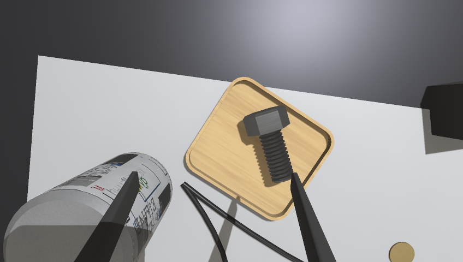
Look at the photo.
The gripper-frame move from the fingertips to the coin is 16.3 cm right, 12.5 cm down and 5.9 cm forward.
Measured left/right from the fingertips, the can sits 6.3 cm left.
From the hand's current position, the tray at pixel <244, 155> is to the right.
The gap between the jaw tips and the bolt is about 8.7 cm.
From the current fingertip position, pixel <43, 19> is reached by moving 15.0 cm left, 6.6 cm up and 13.3 cm forward.
Looking at pixel <162, 51> and pixel <339, 4>, the one closer to the robot's fingers is pixel <162, 51>.
In this image, the depth of the can is roughly 15.3 cm.
